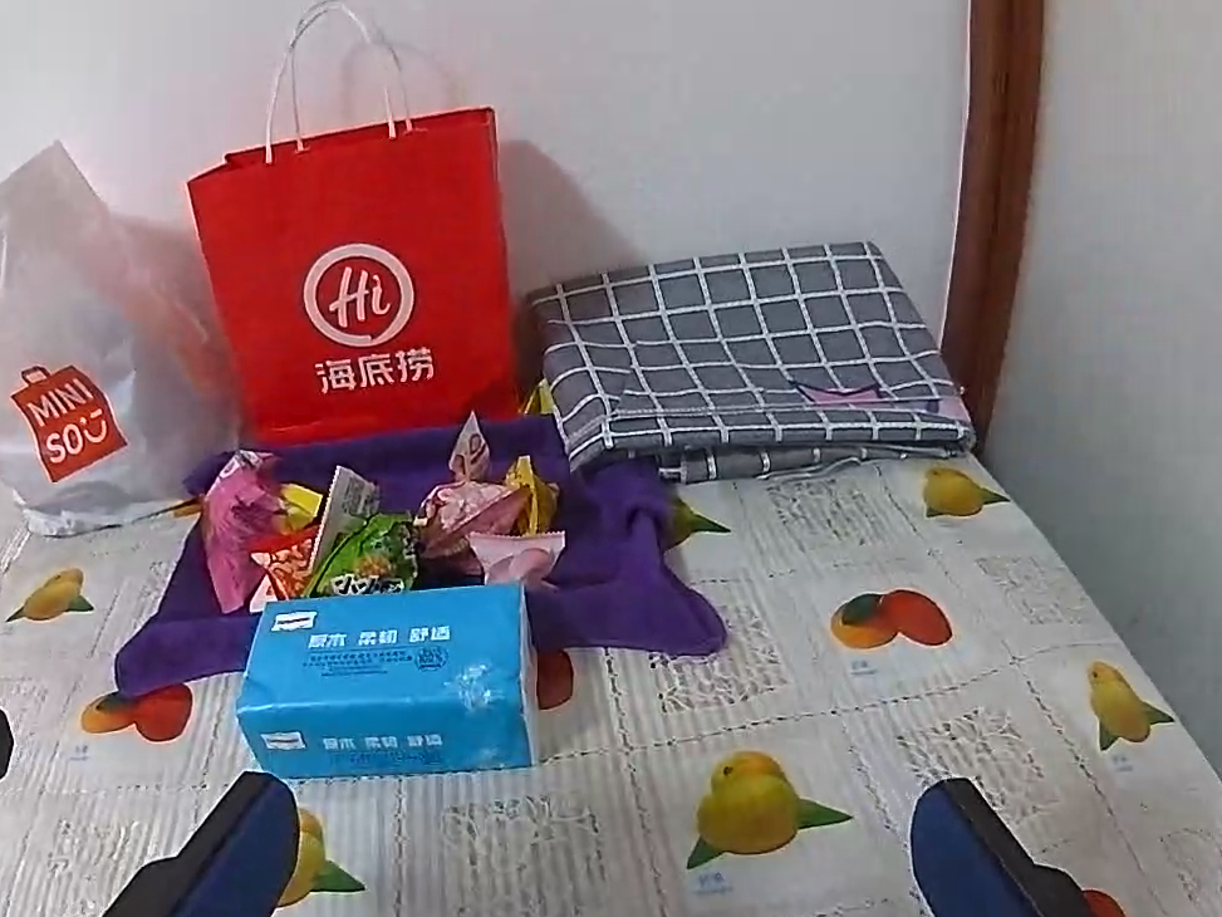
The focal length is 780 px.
### Which of the two, the red paper bag @ 356,253 or the blue tissue pack, is physically smaller?
the blue tissue pack

### For the white Miniso plastic bag @ 77,348 to end up at the red paper bag @ 356,253, does it shift right or left?
right

### I need the grey checked cloth @ 761,359 at the blue tissue pack. Do I move it left or right in the picture?
left

### To be placed on the purple cloth @ 614,592, does the white Miniso plastic bag @ 77,348 have to go down or up in the frame?
down

